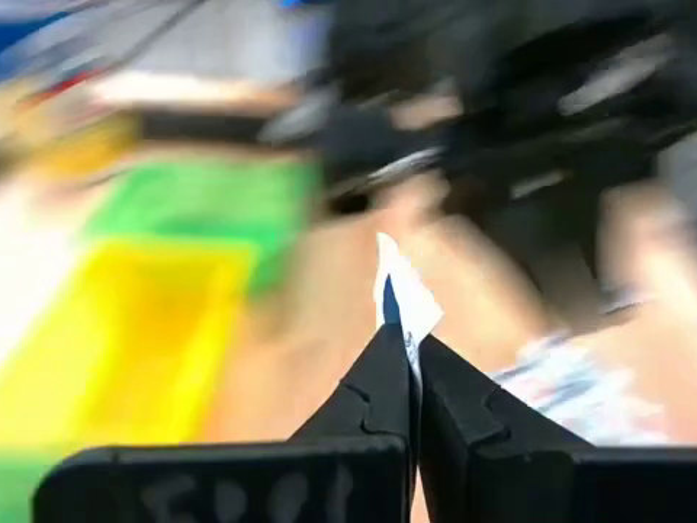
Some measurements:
z offset the spot at pixel 416,217 from the spot at pixel 641,484:
44.8 cm
z offset the spot at pixel 689,307 from the spot at pixel 6,432:
14.3 cm
z offset the spot at pixel 260,381 from the spot at pixel 2,477:
9.6 cm
the spot at pixel 217,381 depth (from camera):
33.0 cm
straight-line distance the spot at pixel 2,477 to the spot at pixel 260,381:
14.7 cm
point-to-point distance the spot at pixel 416,217–the spot at pixel 217,381:
25.7 cm
